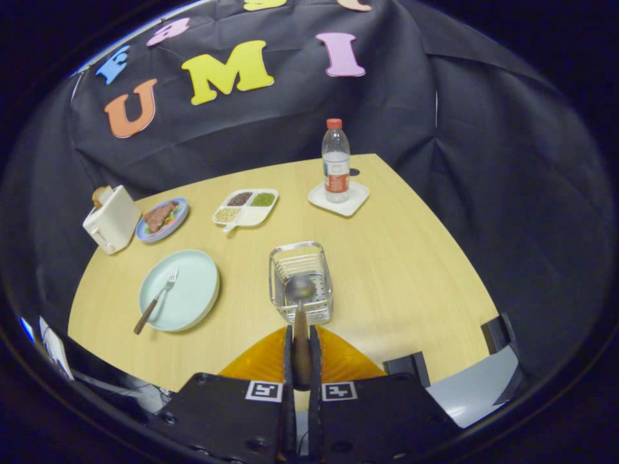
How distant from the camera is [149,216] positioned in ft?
1.74

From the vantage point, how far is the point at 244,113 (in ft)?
2.25

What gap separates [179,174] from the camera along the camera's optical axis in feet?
2.65

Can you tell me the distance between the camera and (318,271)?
320 millimetres

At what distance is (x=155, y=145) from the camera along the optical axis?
66.8 cm

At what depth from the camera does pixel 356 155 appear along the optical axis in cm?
75.5

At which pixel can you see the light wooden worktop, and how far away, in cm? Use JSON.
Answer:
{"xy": [400, 270], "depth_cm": 33.9}

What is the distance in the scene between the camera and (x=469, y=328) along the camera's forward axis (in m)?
0.22

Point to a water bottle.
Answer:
(336, 161)

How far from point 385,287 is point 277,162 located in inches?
30.10

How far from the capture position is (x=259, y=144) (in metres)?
0.80

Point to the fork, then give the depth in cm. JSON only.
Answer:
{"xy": [157, 299], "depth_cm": 31.0}

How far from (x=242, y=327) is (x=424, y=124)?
1069 millimetres

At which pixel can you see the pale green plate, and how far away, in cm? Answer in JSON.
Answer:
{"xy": [193, 287], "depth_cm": 35.4}

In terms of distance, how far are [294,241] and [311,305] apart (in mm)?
220

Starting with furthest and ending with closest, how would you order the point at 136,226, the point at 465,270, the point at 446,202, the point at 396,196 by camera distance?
the point at 446,202, the point at 136,226, the point at 396,196, the point at 465,270

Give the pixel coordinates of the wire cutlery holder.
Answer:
(324,290)

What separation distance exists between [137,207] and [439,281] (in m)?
0.95

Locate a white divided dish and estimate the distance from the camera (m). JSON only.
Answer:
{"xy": [246, 206], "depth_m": 0.528}

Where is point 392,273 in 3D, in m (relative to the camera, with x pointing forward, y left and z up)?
(0.338, -0.146, -0.083)

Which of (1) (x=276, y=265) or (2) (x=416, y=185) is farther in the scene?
(2) (x=416, y=185)

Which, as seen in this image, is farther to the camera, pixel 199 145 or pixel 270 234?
pixel 199 145

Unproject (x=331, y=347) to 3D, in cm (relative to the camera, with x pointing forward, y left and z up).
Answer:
(10.2, -1.3, -7.6)
